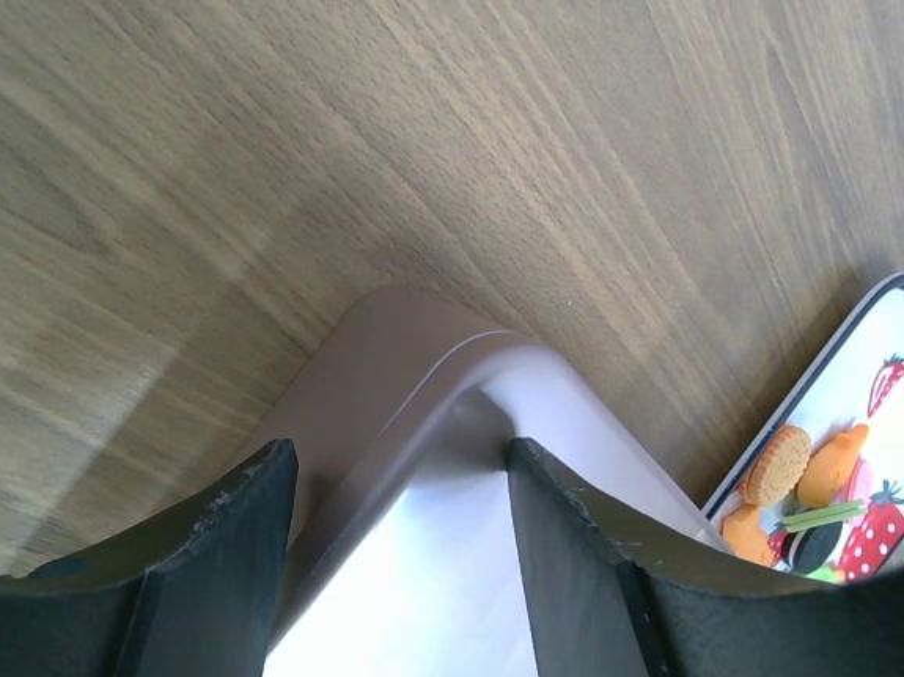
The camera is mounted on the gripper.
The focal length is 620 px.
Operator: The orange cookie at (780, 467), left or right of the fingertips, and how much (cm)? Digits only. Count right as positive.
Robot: 20.5
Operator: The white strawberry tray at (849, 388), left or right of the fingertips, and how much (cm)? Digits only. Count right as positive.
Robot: 26.6
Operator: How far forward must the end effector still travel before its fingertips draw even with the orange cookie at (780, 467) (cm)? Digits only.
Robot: 9.2
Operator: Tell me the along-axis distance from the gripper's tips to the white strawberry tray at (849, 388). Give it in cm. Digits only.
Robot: 14.4
